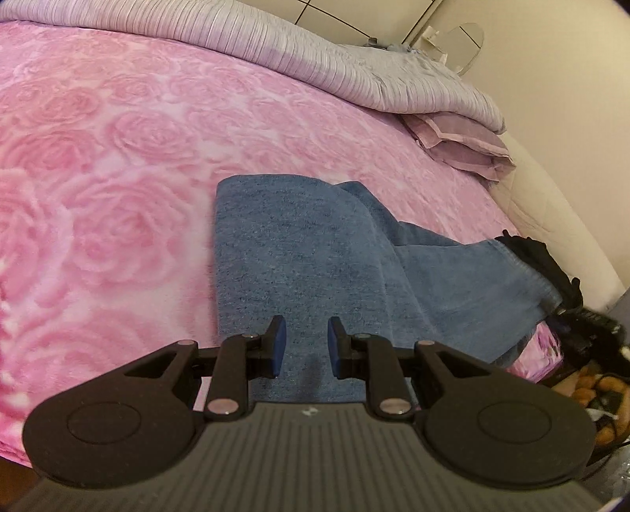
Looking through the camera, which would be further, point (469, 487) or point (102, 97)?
point (102, 97)

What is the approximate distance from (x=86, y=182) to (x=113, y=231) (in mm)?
70

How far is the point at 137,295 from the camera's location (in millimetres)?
174

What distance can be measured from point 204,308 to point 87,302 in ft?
0.280

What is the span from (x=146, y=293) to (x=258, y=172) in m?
0.216

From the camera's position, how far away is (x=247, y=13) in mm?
569

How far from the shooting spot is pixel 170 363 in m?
0.078

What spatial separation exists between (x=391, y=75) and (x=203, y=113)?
2.343 ft

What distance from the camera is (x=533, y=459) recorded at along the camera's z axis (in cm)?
3.7

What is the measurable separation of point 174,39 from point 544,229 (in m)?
1.309

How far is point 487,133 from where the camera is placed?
93.3 centimetres

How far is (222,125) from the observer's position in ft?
1.240

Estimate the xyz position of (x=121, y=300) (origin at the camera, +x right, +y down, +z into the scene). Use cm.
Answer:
(-13.0, 2.7, 16.5)

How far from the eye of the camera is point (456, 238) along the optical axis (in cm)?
56.5

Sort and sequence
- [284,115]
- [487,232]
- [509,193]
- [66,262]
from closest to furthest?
[66,262]
[284,115]
[487,232]
[509,193]

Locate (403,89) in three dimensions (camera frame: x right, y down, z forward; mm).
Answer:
(271, -541, 798)

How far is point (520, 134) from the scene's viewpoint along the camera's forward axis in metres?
1.109

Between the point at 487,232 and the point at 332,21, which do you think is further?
the point at 332,21

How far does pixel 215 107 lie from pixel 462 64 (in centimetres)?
175.7

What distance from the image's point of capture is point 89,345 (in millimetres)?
135

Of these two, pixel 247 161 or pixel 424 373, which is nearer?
pixel 424 373

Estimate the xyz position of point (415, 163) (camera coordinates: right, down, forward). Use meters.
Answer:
(0.265, -0.261, 0.743)

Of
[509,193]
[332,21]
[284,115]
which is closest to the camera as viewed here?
[284,115]
